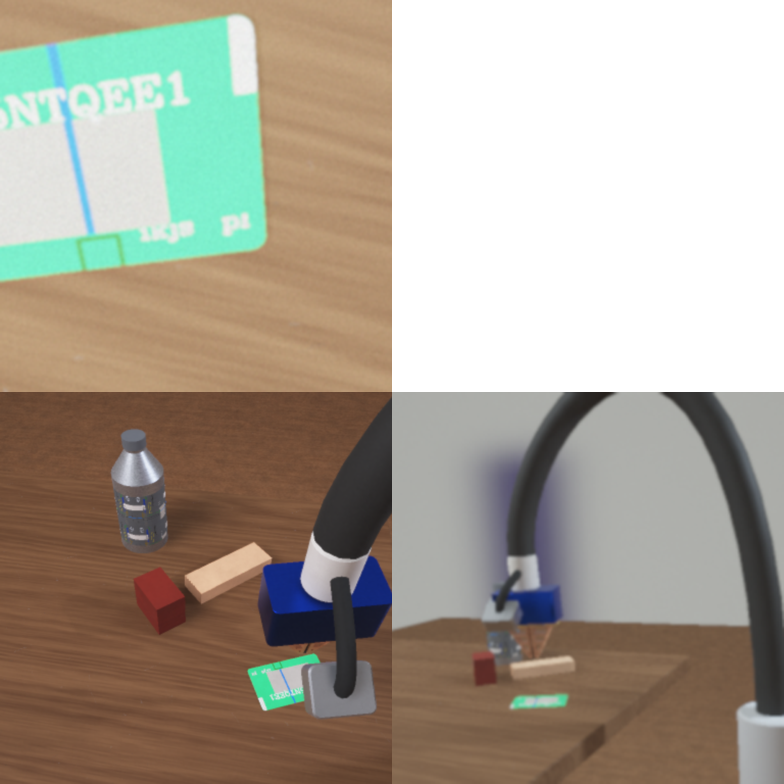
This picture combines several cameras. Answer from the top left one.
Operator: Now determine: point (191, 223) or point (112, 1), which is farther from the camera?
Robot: point (191, 223)
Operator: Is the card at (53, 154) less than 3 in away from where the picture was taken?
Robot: no
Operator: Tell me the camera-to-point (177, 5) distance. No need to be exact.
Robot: around 6 in
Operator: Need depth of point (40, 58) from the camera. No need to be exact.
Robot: around 6 in
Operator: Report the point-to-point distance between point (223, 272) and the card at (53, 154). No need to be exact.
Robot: around 2 in
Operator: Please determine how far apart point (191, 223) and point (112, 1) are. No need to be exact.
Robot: around 2 in
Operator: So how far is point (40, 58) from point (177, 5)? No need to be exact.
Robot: around 1 in
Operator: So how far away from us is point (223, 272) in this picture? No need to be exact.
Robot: around 7 in
